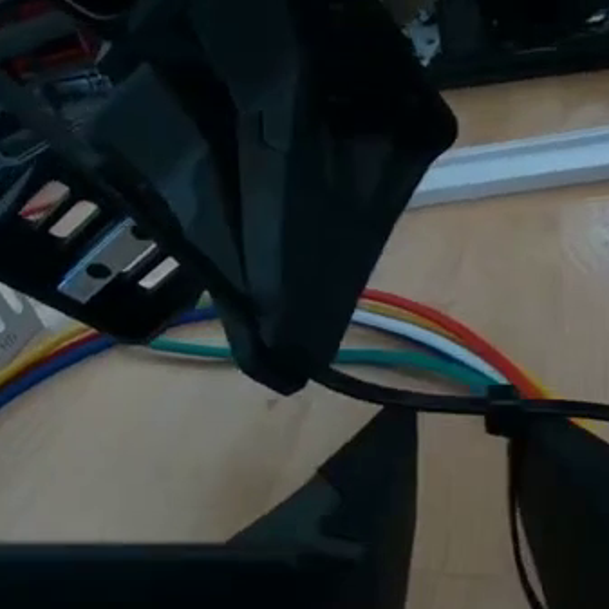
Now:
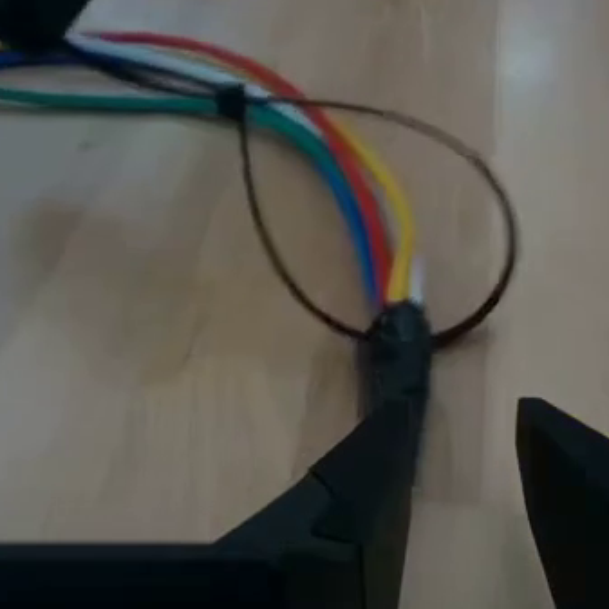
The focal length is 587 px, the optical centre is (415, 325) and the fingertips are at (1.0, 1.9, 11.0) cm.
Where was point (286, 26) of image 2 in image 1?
[471, 281]
